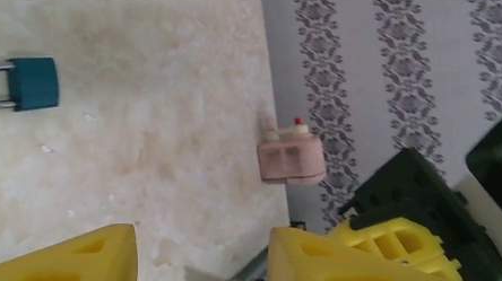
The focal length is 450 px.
end effector approach offset of the blue padlock seen at (26,84):
8.1 inches
the blue padlock seen at (26,84) offset left or right of the fingertips:
left 4.8 inches
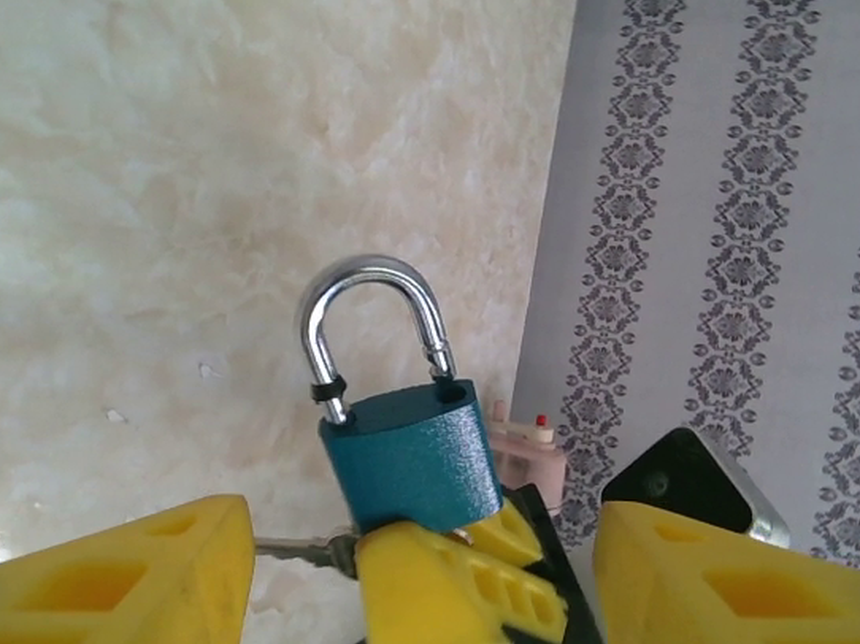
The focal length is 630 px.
end effector approach offset of the teal padlock seen at (406,459):
1.6 inches
the shackle seen at (370,272) offset left or right of the fingertips:
left 0.5 inches
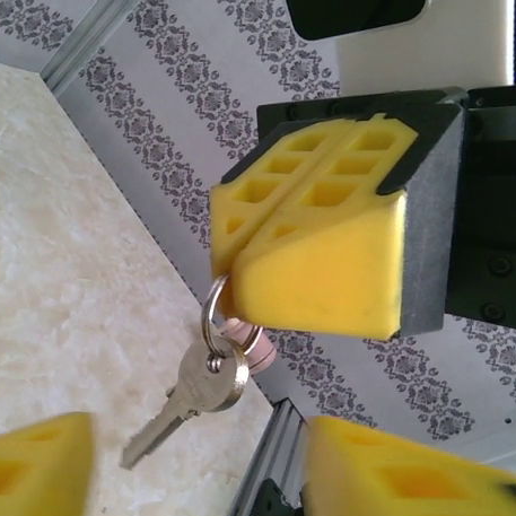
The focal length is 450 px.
end effector approach offset of the silver key seen at (182,407):
0.3 inches
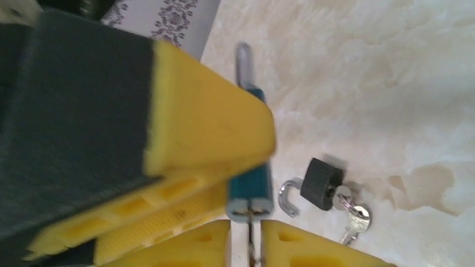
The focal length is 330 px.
end effector approach offset of the small black padlock seen at (321,184):
4.8 inches
